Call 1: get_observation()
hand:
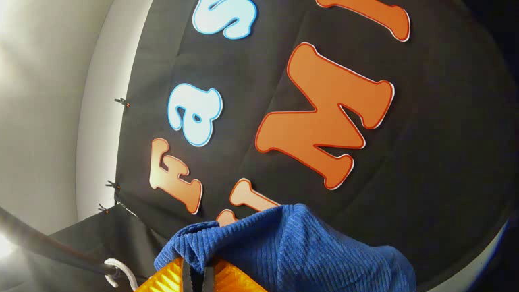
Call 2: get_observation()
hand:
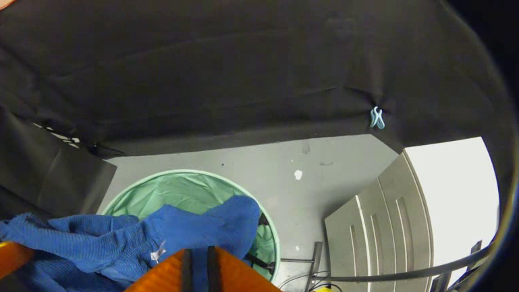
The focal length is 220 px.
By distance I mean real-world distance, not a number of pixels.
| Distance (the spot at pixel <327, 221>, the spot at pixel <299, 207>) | 6.7 inches |
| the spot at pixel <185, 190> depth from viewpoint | 22.4 inches |
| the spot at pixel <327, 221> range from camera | 33.0 inches |
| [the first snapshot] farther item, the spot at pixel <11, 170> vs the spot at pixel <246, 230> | the spot at pixel <11, 170> |
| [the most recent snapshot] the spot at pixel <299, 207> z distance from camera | 38.1 inches |
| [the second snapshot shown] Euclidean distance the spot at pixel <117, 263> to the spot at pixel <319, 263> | 35.1 inches |
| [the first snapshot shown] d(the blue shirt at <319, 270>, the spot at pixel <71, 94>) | 57.1 inches |
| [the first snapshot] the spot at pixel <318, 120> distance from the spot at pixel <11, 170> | 60.0 inches |
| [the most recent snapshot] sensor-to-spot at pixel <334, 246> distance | 29.0 inches |
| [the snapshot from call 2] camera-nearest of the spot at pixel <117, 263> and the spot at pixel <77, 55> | the spot at pixel <117, 263> |
